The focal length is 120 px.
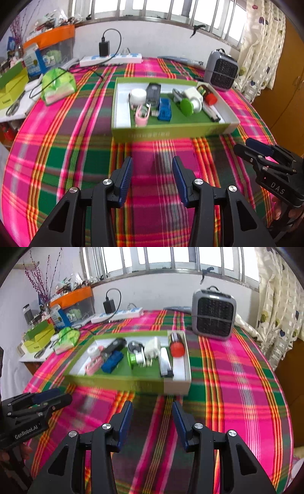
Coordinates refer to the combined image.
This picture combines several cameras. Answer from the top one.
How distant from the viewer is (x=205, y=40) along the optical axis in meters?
0.51

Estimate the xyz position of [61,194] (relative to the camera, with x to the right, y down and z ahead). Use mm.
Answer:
(-119, 86, 102)

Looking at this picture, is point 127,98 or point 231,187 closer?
point 231,187

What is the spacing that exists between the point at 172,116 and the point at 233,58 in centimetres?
30.3

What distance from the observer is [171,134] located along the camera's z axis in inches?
6.64

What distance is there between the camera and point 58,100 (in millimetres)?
214

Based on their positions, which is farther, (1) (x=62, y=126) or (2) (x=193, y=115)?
(2) (x=193, y=115)

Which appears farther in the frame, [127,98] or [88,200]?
[127,98]

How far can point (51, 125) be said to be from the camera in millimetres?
168

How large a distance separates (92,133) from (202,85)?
0.901ft

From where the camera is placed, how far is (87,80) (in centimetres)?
28.1

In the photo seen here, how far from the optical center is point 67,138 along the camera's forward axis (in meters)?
0.16

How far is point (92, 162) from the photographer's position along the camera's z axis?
142 millimetres

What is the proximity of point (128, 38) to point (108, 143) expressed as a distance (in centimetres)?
60.1

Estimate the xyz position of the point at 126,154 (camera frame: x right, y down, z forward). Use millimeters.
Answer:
(-35, 35, 158)

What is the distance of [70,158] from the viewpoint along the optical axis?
13.8 centimetres

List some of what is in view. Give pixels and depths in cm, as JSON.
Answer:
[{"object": "green-walled box", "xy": [168, 131], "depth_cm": 16.3}, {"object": "white round cap", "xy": [138, 96], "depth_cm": 18.6}, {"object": "green disc", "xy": [186, 107], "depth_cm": 21.5}, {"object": "pink clip", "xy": [141, 117], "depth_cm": 19.2}, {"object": "green tissue pack", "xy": [58, 85], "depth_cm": 19.2}, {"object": "white power strip", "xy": [111, 58], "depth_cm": 36.5}]

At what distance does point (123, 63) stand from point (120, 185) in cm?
43.5
